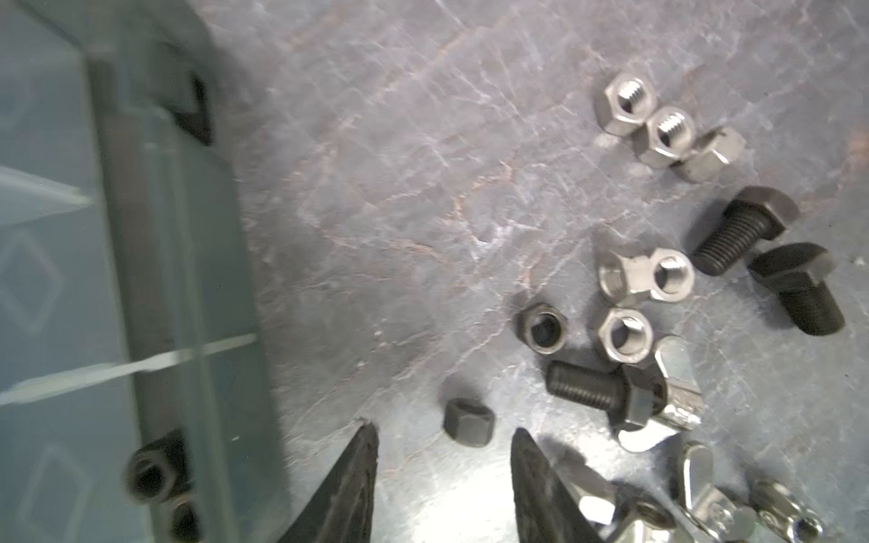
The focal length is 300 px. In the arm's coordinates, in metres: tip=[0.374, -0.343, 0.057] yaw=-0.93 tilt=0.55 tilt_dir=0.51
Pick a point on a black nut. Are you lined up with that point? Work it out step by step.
Black nut: at (469, 419)
Spot straight below the gripper: (434, 390)
Offset right in the picture ≈ 0.014 m
Offset up in the picture ≈ -0.005 m
Picture right, in the arm's axes = (cos(yaw), sin(yaw)) = (cos(-0.93), sin(-0.93)) = (0.598, -0.802)
Picture up, in the arm's axes = (-sin(yaw), cos(yaw)) = (0.802, 0.598)
Move = offset right × picture right + offset up × picture up = 0.014 × (0.598, -0.802) + (-0.005) × (0.802, 0.598) = (0.004, -0.014) m
New position = tip + move = (0.374, -0.343) + (0.004, -0.014) = (0.378, -0.357) m
Distance to move = √(0.004² + (-0.014)²) = 0.015 m
Lined up (within 0.02 m)? 0.015 < 0.02, so yes
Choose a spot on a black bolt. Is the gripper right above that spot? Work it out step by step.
Black bolt: at (761, 210)
Spot straight below the gripper: (434, 390)
Offset right in the picture ≈ 0.146 m
Offset up in the picture ≈ 0.077 m
Picture right, in the arm's axes = (cos(yaw), sin(yaw)) = (cos(-0.93), sin(-0.93)) = (0.598, -0.802)
Picture up, in the arm's axes = (-sin(yaw), cos(yaw)) = (0.802, 0.598)
Move = offset right × picture right + offset up × picture up = 0.146 × (0.598, -0.802) + 0.077 × (0.802, 0.598) = (0.149, -0.071) m
New position = tip + move = (0.374, -0.343) + (0.149, -0.071) = (0.523, -0.414) m
Distance to move = √(0.149² + (-0.071)²) = 0.165 m
Lined up (within 0.02 m)? 0.165 ≥ 0.02, so no
